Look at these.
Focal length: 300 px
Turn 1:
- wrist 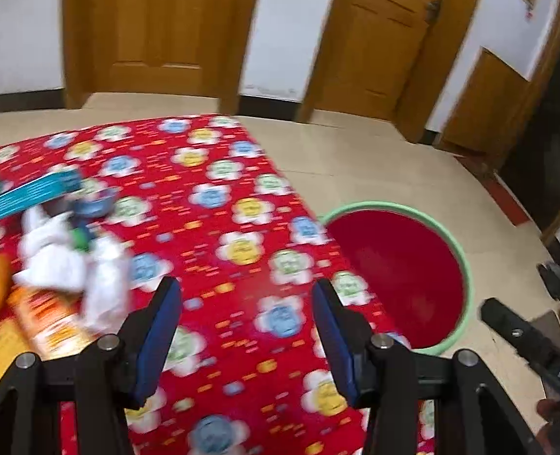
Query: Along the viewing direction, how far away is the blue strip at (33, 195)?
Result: about 18.0 cm
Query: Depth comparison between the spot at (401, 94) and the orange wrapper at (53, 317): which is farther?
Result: the spot at (401, 94)
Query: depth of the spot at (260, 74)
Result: about 142.5 cm
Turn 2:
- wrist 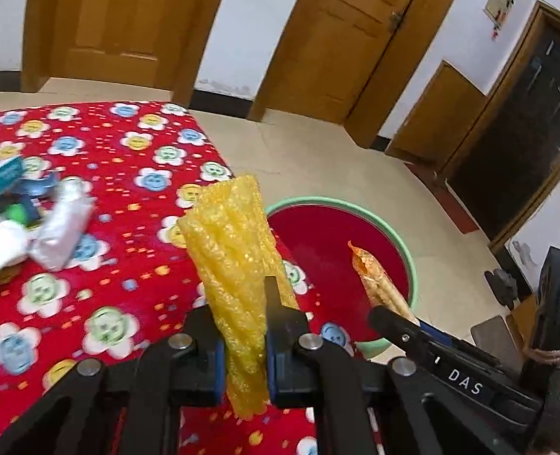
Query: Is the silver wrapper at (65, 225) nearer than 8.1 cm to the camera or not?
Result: no
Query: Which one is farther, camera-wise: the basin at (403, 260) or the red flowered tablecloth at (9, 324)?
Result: the basin
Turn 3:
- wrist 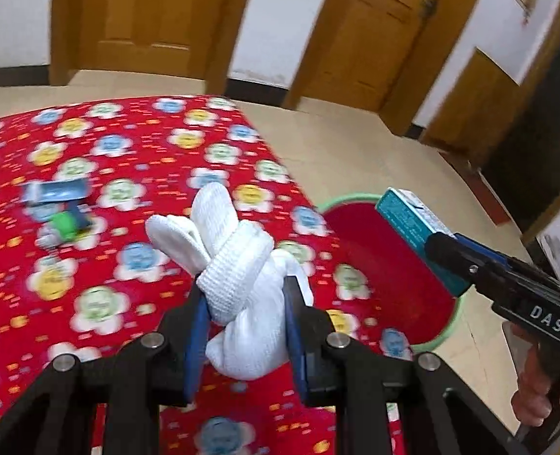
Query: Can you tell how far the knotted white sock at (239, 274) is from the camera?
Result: about 10.9 cm
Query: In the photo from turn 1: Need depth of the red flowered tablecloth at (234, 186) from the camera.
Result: about 32.4 cm
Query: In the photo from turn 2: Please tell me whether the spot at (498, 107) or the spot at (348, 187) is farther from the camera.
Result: the spot at (498, 107)
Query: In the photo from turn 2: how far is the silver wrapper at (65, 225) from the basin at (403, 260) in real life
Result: about 41.4 cm
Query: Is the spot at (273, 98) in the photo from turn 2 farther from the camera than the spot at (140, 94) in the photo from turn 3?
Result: yes
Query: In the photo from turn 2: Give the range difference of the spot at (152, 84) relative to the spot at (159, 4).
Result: about 33.7 cm
